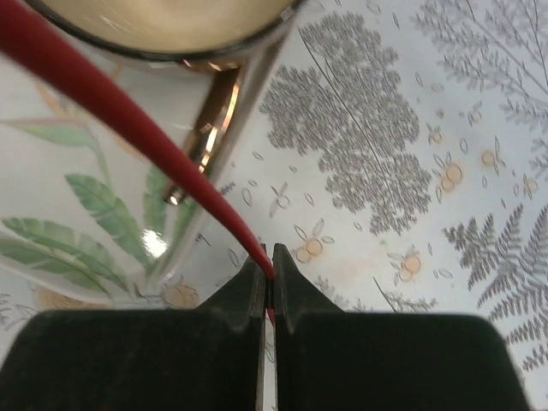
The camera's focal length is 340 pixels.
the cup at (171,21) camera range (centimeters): 17
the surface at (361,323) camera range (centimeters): 3
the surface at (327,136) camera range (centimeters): 19
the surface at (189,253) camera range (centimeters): 19
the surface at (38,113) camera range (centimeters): 17
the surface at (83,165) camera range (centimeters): 18
